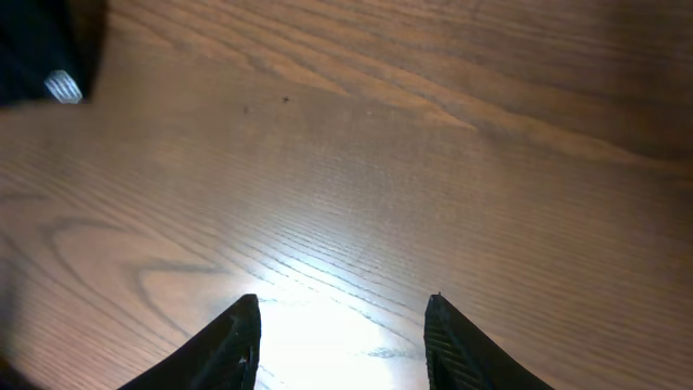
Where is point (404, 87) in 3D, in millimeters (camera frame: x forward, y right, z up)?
(286, 50, 86)

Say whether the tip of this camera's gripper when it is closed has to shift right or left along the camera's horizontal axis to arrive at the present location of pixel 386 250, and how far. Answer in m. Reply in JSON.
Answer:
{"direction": "right", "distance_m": 0.035}

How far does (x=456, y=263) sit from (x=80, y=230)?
365 millimetres

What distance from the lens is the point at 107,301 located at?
0.35 m

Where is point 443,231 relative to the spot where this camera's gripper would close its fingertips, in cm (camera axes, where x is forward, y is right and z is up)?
(18.4, 8.0, 0.5)

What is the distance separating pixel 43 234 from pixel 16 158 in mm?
88

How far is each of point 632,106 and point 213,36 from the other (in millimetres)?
346

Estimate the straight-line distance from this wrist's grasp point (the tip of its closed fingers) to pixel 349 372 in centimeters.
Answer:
23.1

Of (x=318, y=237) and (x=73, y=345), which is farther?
(x=73, y=345)

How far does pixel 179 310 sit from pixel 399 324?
0.20 meters

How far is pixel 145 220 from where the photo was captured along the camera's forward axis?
33.7 centimetres

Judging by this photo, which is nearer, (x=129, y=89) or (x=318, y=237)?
(x=318, y=237)

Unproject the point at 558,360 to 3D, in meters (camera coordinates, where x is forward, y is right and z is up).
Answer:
(0.261, 0.161, -0.125)

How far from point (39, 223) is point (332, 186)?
0.32m

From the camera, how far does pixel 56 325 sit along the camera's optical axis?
36.0 centimetres

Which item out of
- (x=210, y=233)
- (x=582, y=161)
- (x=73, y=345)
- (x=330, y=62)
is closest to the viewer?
(x=582, y=161)

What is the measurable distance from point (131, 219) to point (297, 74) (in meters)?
0.21

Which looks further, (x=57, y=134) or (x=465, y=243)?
(x=57, y=134)

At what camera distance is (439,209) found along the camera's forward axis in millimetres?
280

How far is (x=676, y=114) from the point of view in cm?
24.6

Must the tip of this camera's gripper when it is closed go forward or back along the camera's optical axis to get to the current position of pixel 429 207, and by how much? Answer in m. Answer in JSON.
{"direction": "forward", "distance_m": 0.187}

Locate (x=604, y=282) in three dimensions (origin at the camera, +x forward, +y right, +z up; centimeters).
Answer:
(25.4, 19.1, -6.5)

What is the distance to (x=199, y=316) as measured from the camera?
0.32 meters

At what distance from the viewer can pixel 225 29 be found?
1.050ft

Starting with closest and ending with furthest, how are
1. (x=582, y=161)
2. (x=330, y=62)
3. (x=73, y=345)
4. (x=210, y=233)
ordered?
1. (x=582, y=161)
2. (x=330, y=62)
3. (x=210, y=233)
4. (x=73, y=345)

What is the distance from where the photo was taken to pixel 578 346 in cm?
25.8

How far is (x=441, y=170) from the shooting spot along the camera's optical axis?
0.28 m
